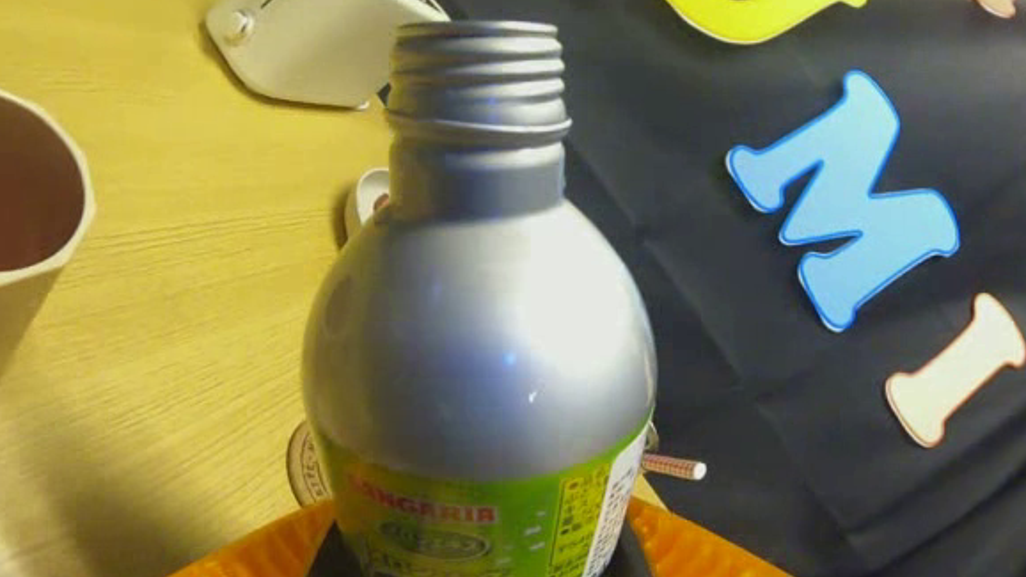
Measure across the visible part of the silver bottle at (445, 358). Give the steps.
Actual span: about 5.8 cm
Endpoints: (302, 358), (654, 358)
Span in pixels = 654 - 302 = 352 px
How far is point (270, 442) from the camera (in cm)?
29.1
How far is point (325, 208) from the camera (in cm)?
49.5
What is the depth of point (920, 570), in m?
0.564
